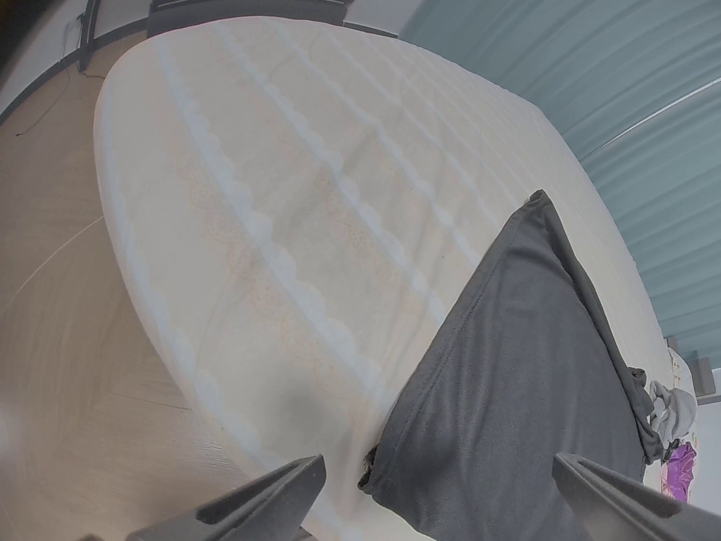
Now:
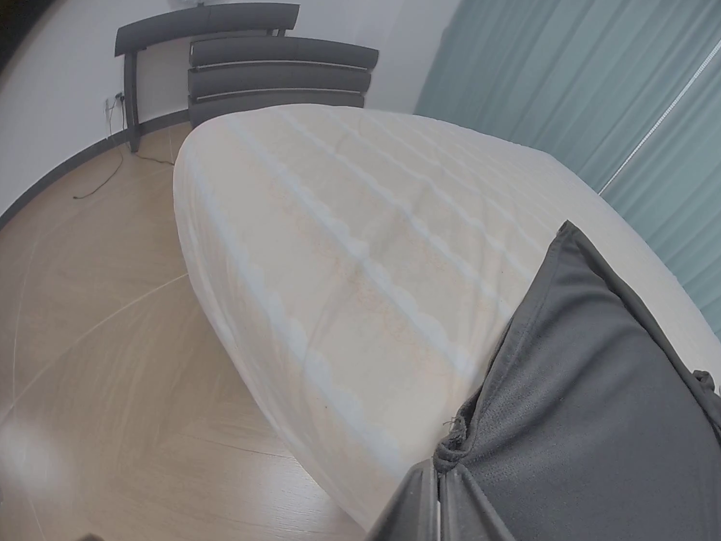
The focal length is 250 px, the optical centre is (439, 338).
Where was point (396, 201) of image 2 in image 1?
[326, 153]
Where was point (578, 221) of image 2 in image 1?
[551, 191]
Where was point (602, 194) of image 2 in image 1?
[582, 162]
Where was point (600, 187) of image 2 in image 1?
[582, 156]
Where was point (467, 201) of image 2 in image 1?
[421, 156]
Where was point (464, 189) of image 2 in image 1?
[421, 139]
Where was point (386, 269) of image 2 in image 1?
[291, 256]
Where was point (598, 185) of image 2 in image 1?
[581, 152]
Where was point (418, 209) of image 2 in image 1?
[352, 166]
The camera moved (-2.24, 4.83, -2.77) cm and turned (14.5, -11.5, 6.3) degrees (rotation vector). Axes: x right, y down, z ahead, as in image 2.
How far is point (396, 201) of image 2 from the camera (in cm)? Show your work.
Same point in image 1: (326, 153)
Lens distortion: too large to triangulate
Estimated depth ≈ 23.4 cm
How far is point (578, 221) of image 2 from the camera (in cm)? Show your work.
Same point in image 1: (551, 191)
Lens distortion: too large to triangulate
Estimated depth ≈ 48.3 cm
